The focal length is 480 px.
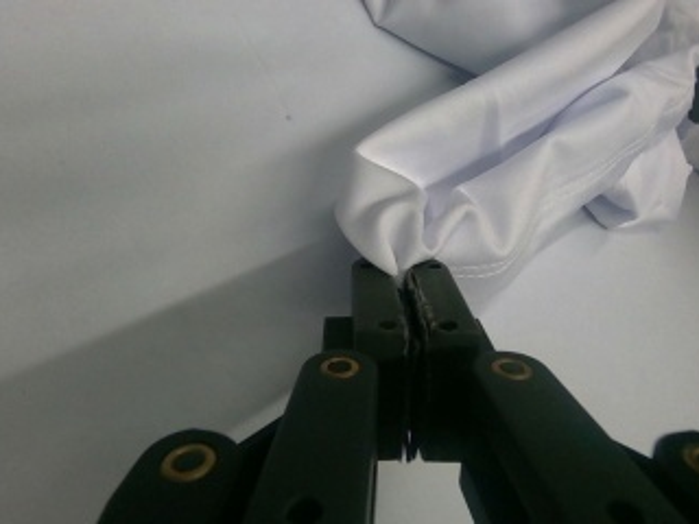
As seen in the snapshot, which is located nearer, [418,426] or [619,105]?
[418,426]

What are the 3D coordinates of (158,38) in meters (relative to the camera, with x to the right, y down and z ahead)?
(-0.049, -0.057, 0.121)

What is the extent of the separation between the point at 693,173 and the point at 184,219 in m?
0.248

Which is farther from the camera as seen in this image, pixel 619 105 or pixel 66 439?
pixel 619 105

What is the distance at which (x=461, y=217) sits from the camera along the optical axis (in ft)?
0.361

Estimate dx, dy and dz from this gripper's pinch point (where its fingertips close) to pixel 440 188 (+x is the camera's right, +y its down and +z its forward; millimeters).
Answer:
(13, -26, 9)

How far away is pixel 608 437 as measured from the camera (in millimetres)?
56

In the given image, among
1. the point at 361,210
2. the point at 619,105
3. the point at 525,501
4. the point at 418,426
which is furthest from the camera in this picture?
the point at 619,105

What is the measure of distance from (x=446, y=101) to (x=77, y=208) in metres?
0.087

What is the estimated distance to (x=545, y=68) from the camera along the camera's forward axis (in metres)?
0.126

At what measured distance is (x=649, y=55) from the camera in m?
0.168

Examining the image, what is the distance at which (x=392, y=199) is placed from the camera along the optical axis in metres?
0.103

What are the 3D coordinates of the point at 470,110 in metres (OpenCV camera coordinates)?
(0.030, -0.037, 0.116)

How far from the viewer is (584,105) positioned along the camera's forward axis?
0.455 feet

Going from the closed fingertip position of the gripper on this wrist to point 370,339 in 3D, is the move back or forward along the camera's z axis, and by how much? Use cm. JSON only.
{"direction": "back", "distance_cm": 3.7}

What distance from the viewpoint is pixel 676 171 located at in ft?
0.585

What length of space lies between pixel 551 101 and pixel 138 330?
121 millimetres

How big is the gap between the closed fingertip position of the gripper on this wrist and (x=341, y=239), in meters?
0.022

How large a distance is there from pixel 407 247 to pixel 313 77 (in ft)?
0.226

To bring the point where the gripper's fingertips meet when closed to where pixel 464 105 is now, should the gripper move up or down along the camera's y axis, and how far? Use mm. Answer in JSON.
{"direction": "up", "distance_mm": 46}

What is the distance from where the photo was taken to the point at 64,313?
0.307ft

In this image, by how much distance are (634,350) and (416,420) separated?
0.132 m

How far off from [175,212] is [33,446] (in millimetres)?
54

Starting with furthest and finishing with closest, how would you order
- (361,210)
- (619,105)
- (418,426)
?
(619,105) → (361,210) → (418,426)

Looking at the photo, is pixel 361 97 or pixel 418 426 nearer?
pixel 418 426

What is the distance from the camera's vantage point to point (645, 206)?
6.87 inches

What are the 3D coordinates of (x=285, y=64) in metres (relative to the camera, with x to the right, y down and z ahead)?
(-0.018, -0.057, 0.137)
